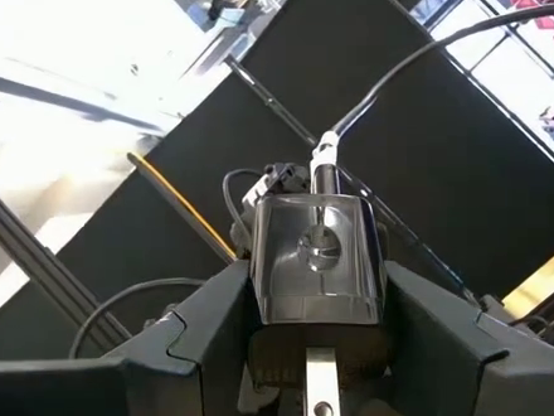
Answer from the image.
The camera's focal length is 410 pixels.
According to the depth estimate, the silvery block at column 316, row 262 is 3.6 in from the camera.
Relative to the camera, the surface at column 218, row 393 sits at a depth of 2.8 in.
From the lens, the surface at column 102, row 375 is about 1.4 in away.
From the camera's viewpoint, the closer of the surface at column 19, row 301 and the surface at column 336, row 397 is the surface at column 336, row 397.
